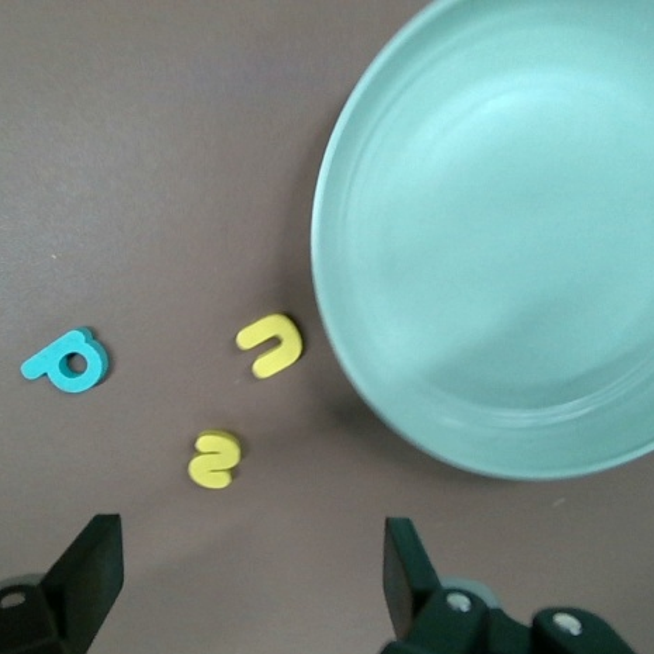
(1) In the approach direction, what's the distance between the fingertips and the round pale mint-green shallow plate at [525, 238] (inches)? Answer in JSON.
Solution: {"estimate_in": 3.1}
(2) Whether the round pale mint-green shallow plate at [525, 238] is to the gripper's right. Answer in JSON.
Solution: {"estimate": true}
